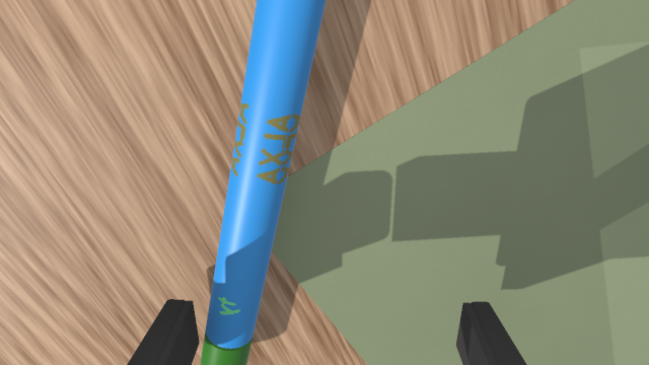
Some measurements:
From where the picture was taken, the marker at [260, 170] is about 102 millimeters away.
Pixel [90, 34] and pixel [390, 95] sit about 74 millimeters from each other.
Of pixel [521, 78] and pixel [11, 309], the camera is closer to pixel [521, 78].
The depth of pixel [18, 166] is 113 millimeters.
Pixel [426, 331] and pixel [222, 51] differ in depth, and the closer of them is pixel [222, 51].
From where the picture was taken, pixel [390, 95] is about 111 millimeters away.
